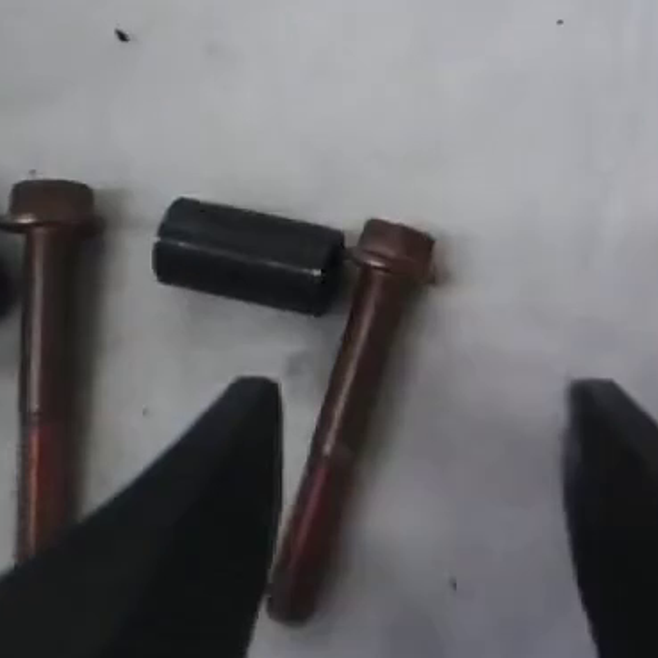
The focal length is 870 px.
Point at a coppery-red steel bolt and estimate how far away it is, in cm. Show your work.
Location: (394, 254)
Edges: (303, 621), (400, 226)
Apparent size = √((400 - 303)² + (621 - 226)²) = 407 px
Actual size ≈ 7.6 cm
Distance from the camera = focal length · actual size / apparent size = 870 · 7.6 / 407 = 16.2 cm
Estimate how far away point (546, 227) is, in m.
0.185
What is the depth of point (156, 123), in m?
0.198
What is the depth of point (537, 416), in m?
0.174
